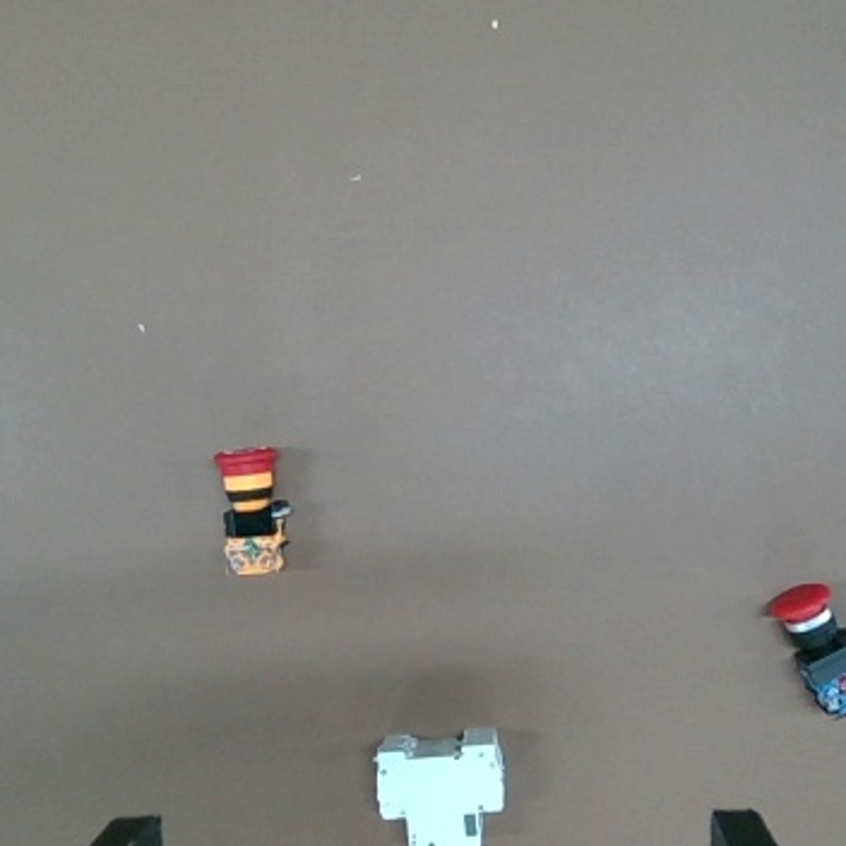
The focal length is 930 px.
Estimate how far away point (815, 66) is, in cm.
57.3
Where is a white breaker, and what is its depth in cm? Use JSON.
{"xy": [436, 787], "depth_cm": 57.3}
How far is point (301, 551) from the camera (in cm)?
60.2
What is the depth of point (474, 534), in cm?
59.8
